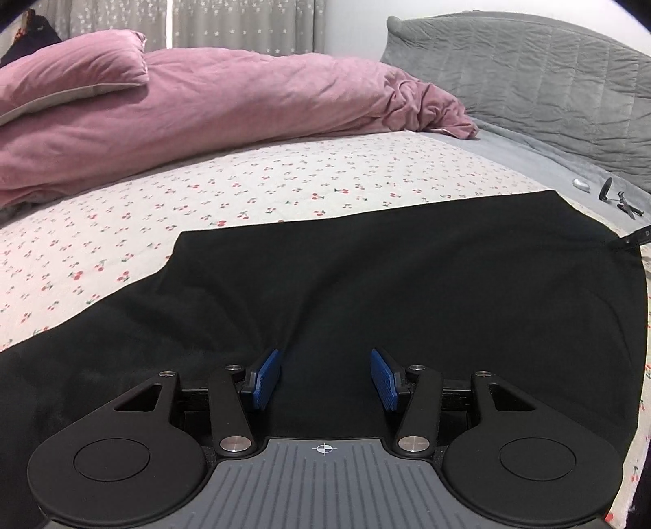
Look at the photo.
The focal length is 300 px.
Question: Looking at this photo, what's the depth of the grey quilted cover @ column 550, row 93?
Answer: Roughly 73.4 cm from the viewpoint.

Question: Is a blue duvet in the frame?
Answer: no

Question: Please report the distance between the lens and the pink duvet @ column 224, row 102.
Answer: About 46.2 cm from the camera.

